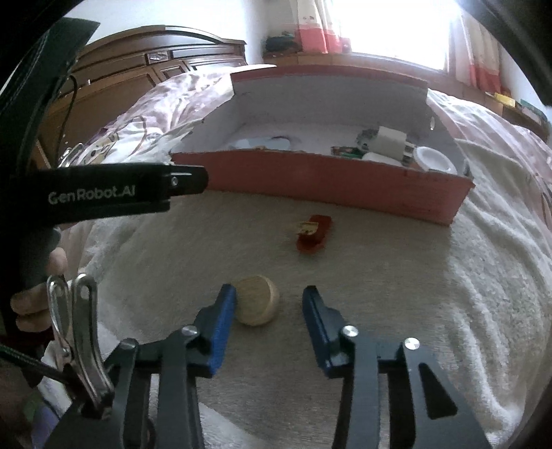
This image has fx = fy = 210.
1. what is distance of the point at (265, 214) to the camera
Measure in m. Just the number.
0.175
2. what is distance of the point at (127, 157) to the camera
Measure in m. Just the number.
0.376
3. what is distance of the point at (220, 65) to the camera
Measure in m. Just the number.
1.207
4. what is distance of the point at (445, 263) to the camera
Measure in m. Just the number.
0.116
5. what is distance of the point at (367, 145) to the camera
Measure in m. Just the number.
0.182
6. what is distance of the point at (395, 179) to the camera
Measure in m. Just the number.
0.124
